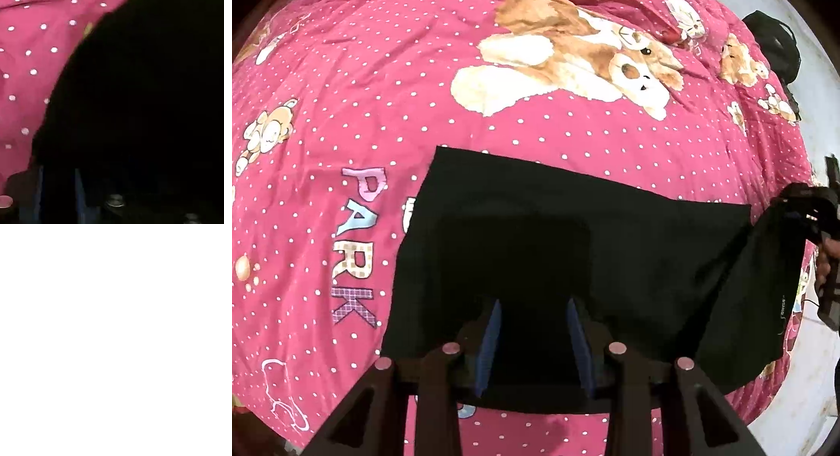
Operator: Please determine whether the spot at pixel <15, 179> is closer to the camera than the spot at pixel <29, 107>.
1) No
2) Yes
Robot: 2
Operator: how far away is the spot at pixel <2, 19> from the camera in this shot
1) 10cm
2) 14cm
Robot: 2
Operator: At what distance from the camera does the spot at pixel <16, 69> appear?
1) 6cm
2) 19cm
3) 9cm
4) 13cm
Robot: 4
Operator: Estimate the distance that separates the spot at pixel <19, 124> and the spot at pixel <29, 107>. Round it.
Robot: 1cm.
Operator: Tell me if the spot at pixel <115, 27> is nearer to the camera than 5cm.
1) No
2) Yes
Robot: 1
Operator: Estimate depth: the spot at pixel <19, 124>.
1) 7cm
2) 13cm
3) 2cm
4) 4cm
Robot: 2
